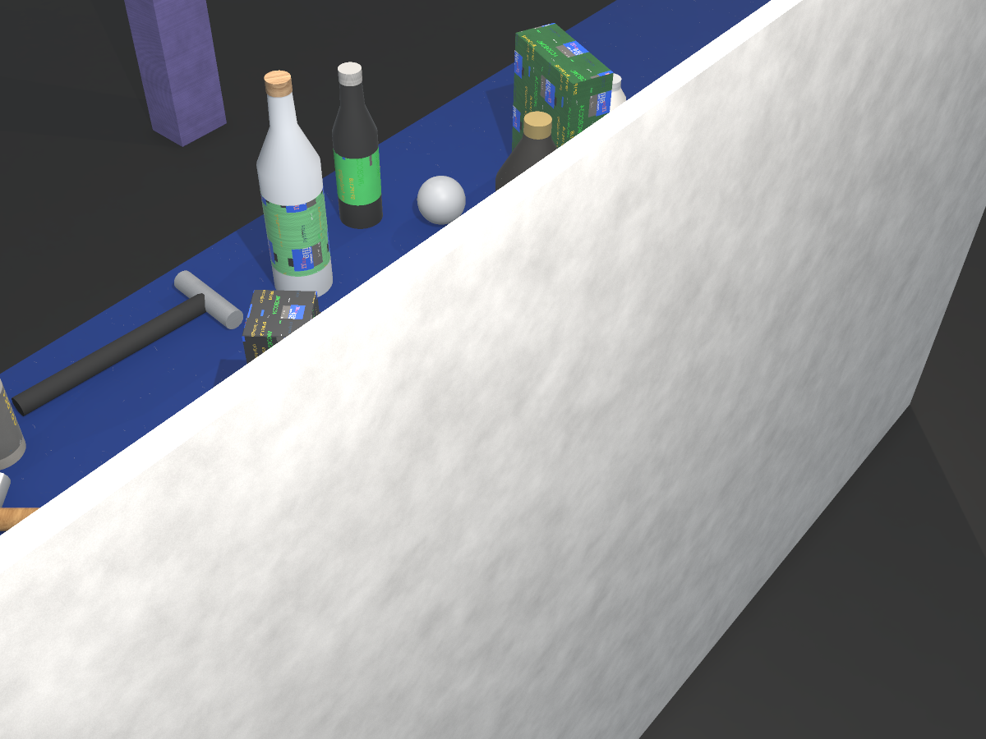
How far off is the bottle at (292, 196) from whoever took this picture? Round it. Spell it out. five feet
What's the camera's distance to the hammer at (133, 341)? Round it. Spell it out. five feet
Which one is more in the foreground, the surface at (278, 266) or the surface at (694, 619)? the surface at (278, 266)
depth of the ball at (441, 199)
Round it. Spell it out. five feet
What's farther from the viewpoint: the surface at (460, 201) or the surface at (534, 678)? the surface at (460, 201)
what depth is the surface at (254, 317) at
Round it. Spell it out. four feet
Compute the depth of the surface at (573, 126) in camera coordinates. Round it. Spell it out. five feet
So how far away from us is the surface at (251, 351) in this picture? Round it. Spell it out. four feet
